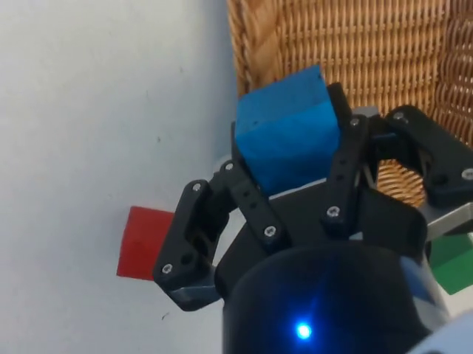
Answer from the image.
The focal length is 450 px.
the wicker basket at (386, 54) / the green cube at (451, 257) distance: 8.3 in
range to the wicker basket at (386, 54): 13.6 in
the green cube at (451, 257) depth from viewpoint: 17.1 in
